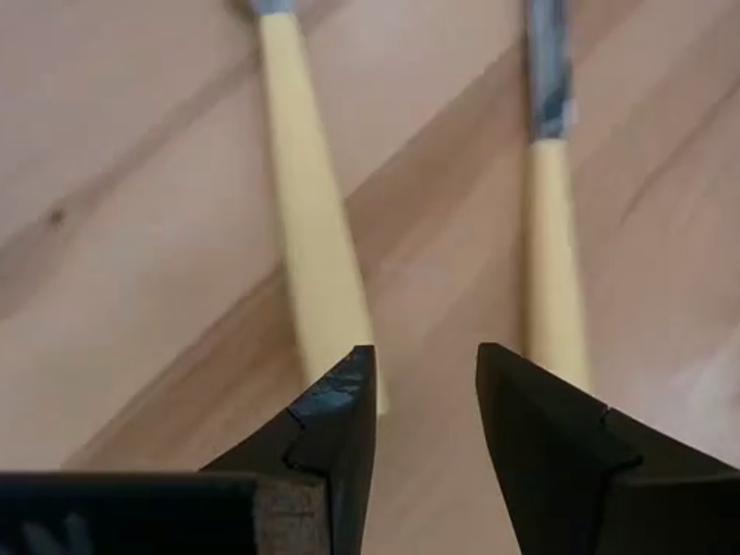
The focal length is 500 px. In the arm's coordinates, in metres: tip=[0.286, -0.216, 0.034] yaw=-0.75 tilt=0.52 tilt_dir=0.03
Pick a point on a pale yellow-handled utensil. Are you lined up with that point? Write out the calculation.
Pale yellow-handled utensil: pixel (555, 349)
Spot straight below the gripper: (356, 348)
Error right in the picture ≈ 0.064 m
Error up in the picture ≈ -0.002 m
Picture right, in the arm's axes = (cos(yaw), sin(yaw)) = (cos(-0.75), sin(-0.75)) = (0.732, -0.682)
Picture up, in the arm's axes = (-sin(yaw), cos(yaw)) = (0.682, 0.732)
Move = error right * picture right + error up * picture up = 0.064 * (0.732, -0.682) + (-0.002) * (0.682, 0.732) = (0.045, -0.045) m
Goal = tip + move = (0.286, -0.216) + (0.045, -0.045) = (0.331, -0.261) m
Distance to move = sqrt(0.045^2 + (-0.045)^2) = 0.064 m
Lined up (within 0.02 m)? 0.064 >= 0.02, so no
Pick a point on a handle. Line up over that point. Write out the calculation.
Handle: pixel (555, 310)
Spot straight below the gripper: (356, 348)
Error right in the picture ≈ 0.065 m
Error up in the picture ≈ 0.010 m
Picture right, in the arm's axes = (cos(yaw), sin(yaw)) = (cos(-0.75), sin(-0.75)) = (0.732, -0.682)
Picture up, in the arm's axes = (-sin(yaw), cos(yaw)) = (0.682, 0.732)
Move = error right * picture right + error up * picture up = 0.065 * (0.732, -0.682) + 0.010 * (0.682, 0.732) = (0.054, -0.037) m
Goal = tip + move = (0.286, -0.216) + (0.054, -0.037) = (0.340, -0.253) m
Distance to move = sqrt(0.054^2 + (-0.037)^2) = 0.065 m
Already lined up (within 0.02 m)? 0.065 >= 0.02, so no
